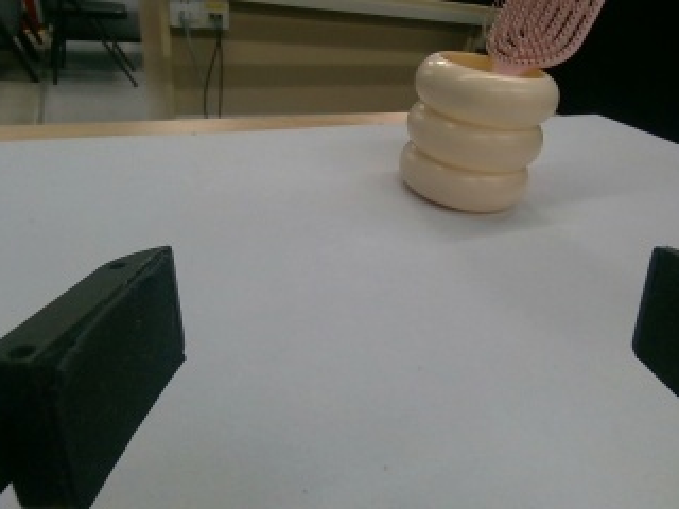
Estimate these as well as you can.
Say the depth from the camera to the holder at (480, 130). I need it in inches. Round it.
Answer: 12 in
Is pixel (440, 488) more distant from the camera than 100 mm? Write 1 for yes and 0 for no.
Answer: 1
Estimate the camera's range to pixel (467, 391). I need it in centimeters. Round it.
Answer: 20 cm
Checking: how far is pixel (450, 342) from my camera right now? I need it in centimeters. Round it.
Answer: 22 cm
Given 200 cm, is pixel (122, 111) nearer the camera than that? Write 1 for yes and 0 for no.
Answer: 0
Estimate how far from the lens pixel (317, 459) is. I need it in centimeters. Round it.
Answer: 16 cm
